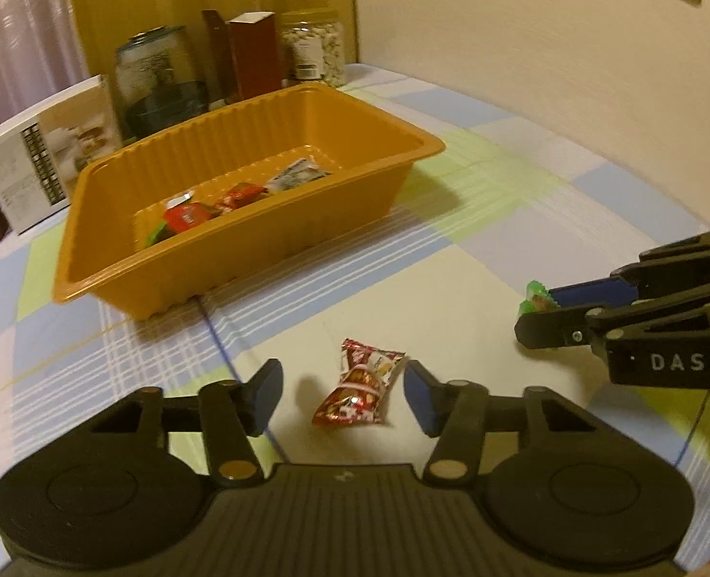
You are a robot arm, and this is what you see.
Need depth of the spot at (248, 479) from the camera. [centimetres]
~5.8 centimetres
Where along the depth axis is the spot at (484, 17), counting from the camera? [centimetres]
~37.9 centimetres
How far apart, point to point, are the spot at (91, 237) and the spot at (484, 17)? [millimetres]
~540 millimetres
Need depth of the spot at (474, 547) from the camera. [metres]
~0.042 metres
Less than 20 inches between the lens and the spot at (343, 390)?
Yes
